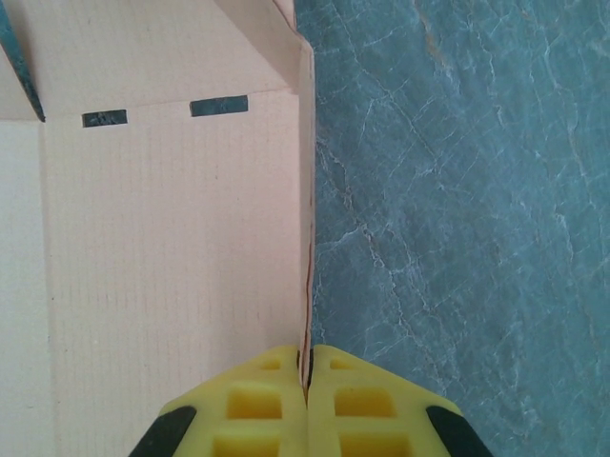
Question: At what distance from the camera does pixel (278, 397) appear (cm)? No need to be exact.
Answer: ~7 centimeters

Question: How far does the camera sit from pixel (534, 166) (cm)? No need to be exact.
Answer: ~26 centimeters

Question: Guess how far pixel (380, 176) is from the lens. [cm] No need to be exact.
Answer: ~21 centimeters

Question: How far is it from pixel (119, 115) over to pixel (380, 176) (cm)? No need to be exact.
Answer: ~13 centimeters

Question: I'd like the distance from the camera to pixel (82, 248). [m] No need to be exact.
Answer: ~0.13 meters

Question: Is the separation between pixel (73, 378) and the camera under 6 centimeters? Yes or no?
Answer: no

